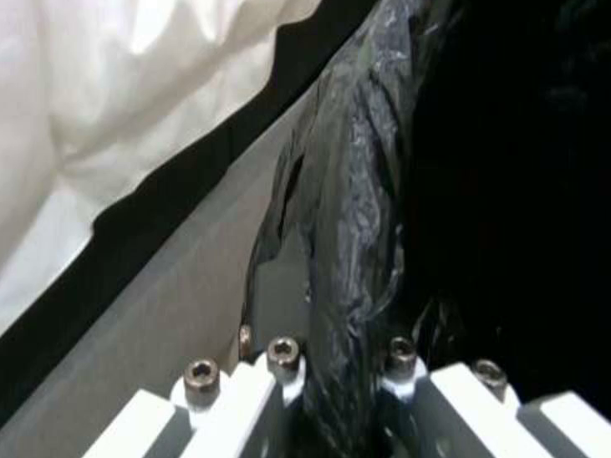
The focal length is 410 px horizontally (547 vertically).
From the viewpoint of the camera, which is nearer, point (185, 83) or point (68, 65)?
point (68, 65)

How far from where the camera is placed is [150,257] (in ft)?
1.400

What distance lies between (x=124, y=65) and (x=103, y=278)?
0.569ft

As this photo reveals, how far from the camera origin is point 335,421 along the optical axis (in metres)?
0.091

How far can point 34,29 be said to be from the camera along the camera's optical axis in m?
0.205

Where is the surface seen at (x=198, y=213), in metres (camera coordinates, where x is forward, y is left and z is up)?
(0.481, 0.128, 0.014)

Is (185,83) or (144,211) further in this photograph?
(144,211)

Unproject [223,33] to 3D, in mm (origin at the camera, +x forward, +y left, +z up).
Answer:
(325, 65, 116)

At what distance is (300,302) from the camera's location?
0.343 feet

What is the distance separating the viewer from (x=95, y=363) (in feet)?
1.204

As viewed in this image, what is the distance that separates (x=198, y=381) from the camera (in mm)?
88

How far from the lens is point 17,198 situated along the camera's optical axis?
0.726 feet

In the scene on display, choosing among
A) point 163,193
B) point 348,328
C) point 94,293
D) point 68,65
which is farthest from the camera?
point 163,193

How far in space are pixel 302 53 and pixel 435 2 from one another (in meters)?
0.543

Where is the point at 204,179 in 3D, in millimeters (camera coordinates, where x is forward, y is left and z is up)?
(483, 121, 44)

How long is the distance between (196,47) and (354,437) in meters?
0.273

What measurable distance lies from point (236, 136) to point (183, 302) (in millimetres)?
175

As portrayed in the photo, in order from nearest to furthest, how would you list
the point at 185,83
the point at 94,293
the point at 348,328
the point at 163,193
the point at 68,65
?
the point at 348,328 < the point at 68,65 < the point at 185,83 < the point at 94,293 < the point at 163,193

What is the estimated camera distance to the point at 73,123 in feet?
0.797

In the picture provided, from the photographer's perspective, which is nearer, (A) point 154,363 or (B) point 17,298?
(B) point 17,298

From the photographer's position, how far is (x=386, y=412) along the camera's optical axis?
9.7 cm

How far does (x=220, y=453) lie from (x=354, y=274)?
0.142 feet

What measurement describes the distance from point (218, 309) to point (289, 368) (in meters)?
0.454
